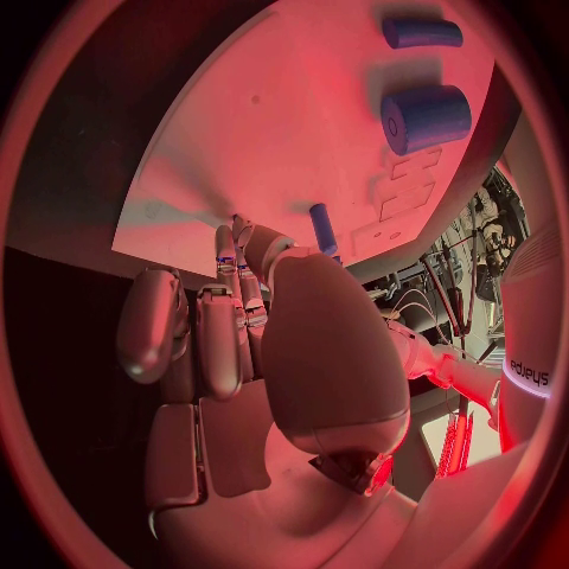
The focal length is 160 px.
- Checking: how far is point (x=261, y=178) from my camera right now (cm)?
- Around 11.5 centimeters.
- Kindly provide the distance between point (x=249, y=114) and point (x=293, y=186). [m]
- I get 0.066 meters.
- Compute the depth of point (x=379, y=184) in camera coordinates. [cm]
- Depth: 13.1 centimeters.
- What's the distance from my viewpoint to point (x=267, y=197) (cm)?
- The depth is 13.4 centimeters.
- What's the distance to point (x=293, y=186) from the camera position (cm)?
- Approximately 12.9 centimeters.
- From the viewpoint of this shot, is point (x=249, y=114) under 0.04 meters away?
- No
